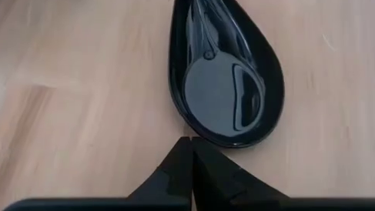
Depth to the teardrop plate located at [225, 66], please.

Approx. 116 mm.

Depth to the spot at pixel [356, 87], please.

Approx. 129 mm.

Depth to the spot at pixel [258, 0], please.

Approx. 149 mm.

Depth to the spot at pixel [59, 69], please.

Approx. 128 mm.

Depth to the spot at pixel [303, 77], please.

Approx. 131 mm.

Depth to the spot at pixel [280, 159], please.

Approx. 115 mm.

